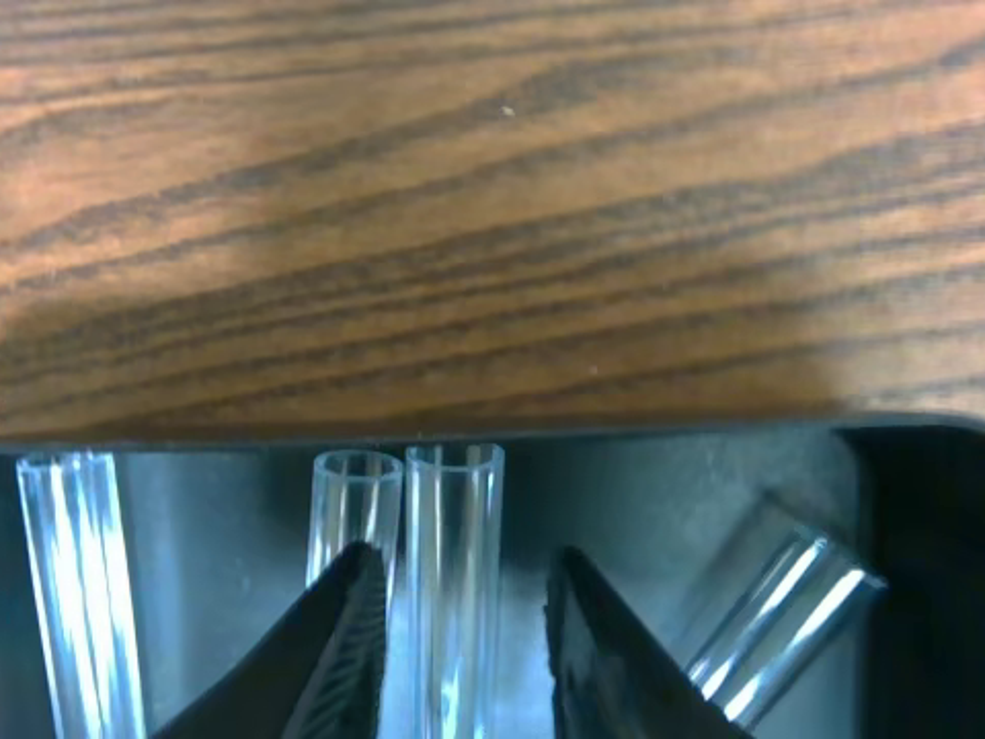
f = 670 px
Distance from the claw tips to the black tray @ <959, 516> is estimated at 7.4 cm.
